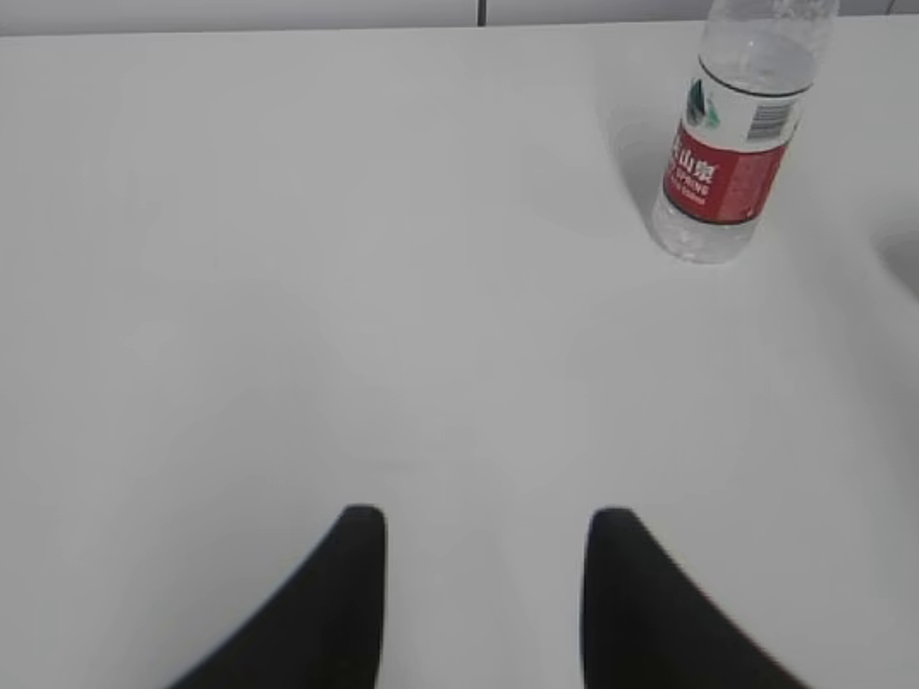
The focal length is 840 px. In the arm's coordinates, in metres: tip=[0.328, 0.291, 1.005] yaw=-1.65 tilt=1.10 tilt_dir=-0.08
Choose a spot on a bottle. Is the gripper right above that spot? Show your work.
Bottle: pixel (737, 129)
Where the gripper would land: below the image
Error right in the image: about 0.130 m
Error up in the image: about 0.314 m
Image right, in the arm's axes = (cos(yaw), sin(yaw)) = (cos(-1.65), sin(-1.65)) = (-0.079, -0.997)
Image up, in the arm's axes = (-sin(yaw), cos(yaw)) = (0.997, -0.079)
Move = error right * image right + error up * image up = 0.130 * (-0.079, -0.997) + 0.314 * (0.997, -0.079) = (0.303, -0.154) m
Target = tip + move = (0.328, 0.291) + (0.303, -0.154) = (0.631, 0.137) m
Distance to move = sqrt(0.303^2 + (-0.154)^2) = 0.340 m
Lined up (within 0.02 m)? 0.340 >= 0.02, so no
